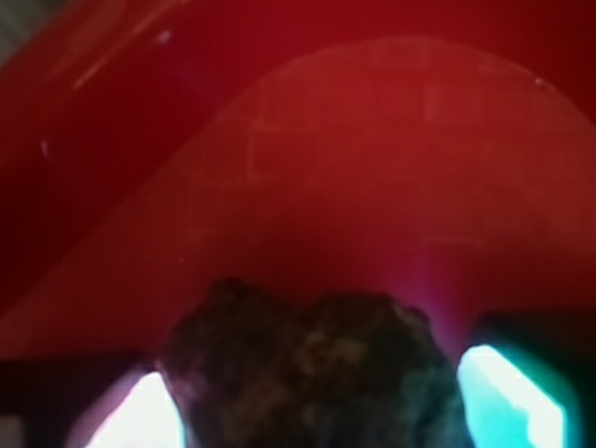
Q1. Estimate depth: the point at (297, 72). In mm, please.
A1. The point at (297, 72) is at a depth of 73 mm.

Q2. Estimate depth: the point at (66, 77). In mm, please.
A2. The point at (66, 77) is at a depth of 61 mm.

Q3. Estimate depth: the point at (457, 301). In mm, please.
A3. The point at (457, 301) is at a depth of 74 mm.

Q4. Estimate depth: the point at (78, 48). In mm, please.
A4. The point at (78, 48) is at a depth of 61 mm.

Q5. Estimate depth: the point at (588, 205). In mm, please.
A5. The point at (588, 205) is at a depth of 72 mm.

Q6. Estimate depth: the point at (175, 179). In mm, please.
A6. The point at (175, 179) is at a depth of 75 mm.

